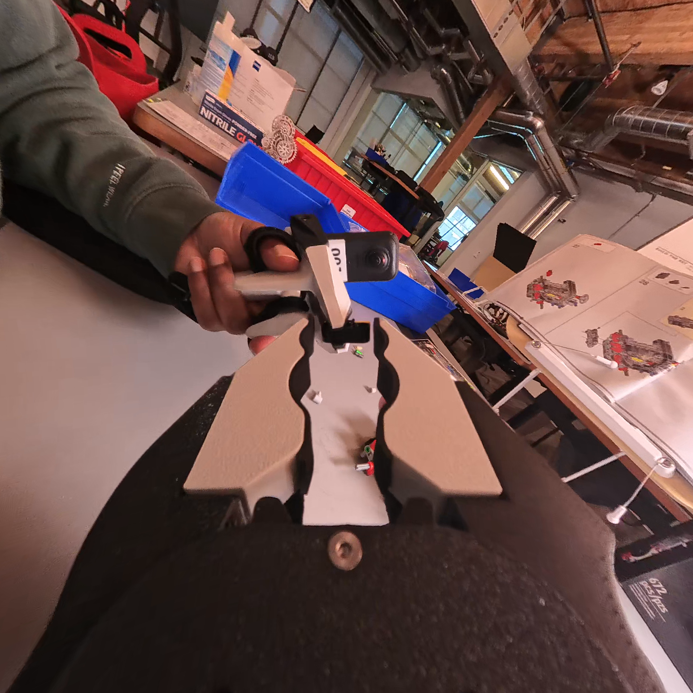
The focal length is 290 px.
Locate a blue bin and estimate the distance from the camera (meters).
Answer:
(270, 187), 0.654 meters

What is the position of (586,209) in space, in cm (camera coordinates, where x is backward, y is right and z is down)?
(-433.1, 357.3, -204.0)

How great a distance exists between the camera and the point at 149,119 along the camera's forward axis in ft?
1.770

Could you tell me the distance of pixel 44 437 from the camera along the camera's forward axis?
0.155 m

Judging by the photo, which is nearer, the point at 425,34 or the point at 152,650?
the point at 152,650

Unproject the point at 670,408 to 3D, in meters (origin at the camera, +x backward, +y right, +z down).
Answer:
(-0.346, 0.386, 0.073)

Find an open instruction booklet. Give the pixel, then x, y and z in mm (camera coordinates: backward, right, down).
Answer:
(600, 318), at (-425, 371, -40)

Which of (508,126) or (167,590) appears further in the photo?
(508,126)

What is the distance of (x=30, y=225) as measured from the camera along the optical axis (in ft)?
0.790

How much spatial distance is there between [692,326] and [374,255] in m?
0.429

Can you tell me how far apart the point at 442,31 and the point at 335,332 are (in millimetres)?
6297

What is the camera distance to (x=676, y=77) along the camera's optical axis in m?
2.875

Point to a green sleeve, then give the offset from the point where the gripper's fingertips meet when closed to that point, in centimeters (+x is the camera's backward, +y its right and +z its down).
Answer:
(93,150), offset (-7.0, -19.4, -13.6)

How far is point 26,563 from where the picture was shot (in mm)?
122

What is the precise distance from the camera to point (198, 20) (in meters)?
4.103

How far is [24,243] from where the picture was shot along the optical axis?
9.19 inches

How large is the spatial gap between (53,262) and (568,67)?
5.477 m

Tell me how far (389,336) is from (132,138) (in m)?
0.301

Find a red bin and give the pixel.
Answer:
[337, 179]

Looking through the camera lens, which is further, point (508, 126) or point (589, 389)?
point (508, 126)

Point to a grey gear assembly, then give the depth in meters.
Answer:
[281, 142], 0.659 meters

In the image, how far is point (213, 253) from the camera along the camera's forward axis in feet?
0.641
